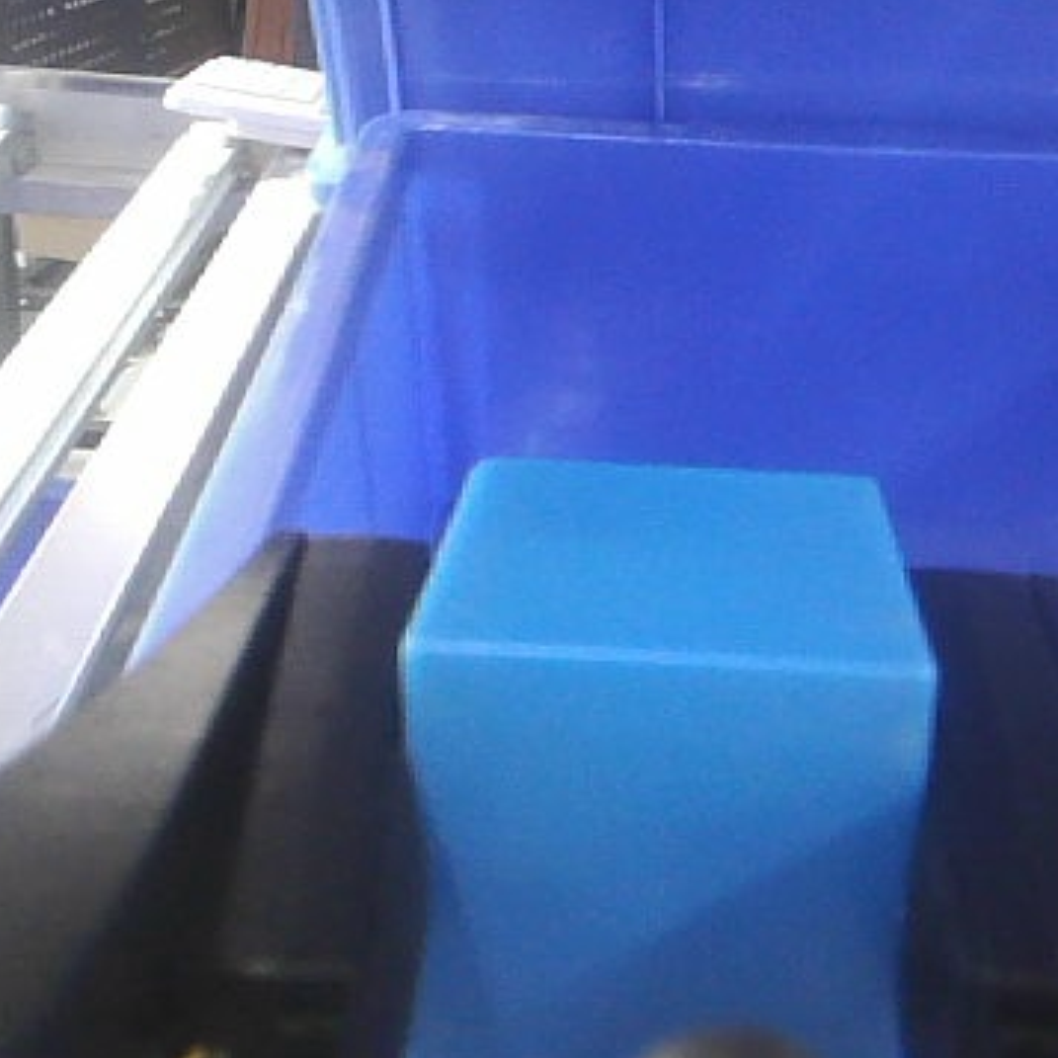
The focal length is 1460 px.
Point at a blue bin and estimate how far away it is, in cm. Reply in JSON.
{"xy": [964, 336], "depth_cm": 55.9}
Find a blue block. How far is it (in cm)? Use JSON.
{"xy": [665, 780], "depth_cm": 9.7}
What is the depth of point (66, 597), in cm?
49.1
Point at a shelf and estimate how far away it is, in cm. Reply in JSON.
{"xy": [75, 140], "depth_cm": 97.6}
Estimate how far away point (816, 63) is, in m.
0.53
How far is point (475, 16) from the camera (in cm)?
52.3
